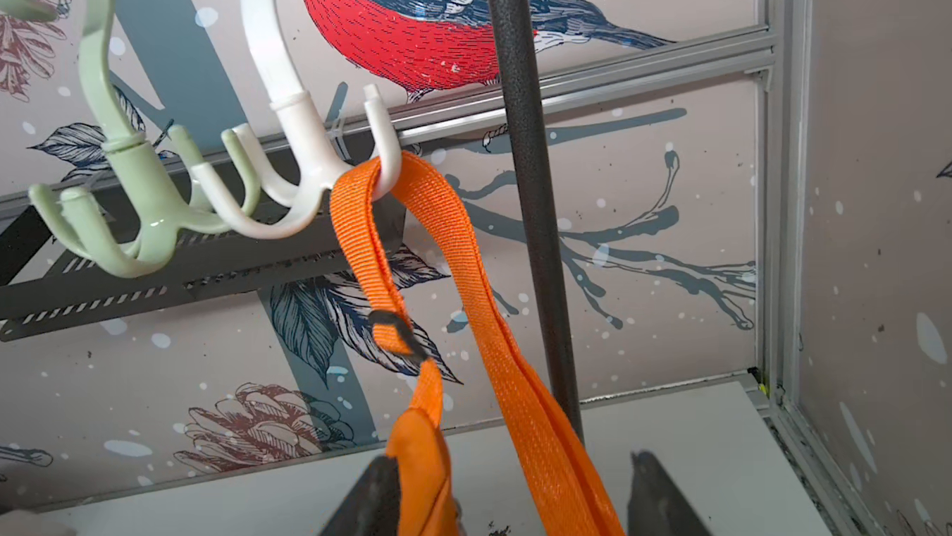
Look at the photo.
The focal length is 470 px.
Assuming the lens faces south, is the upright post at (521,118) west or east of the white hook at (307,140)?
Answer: West.
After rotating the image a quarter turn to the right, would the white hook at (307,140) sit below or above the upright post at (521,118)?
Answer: Above.
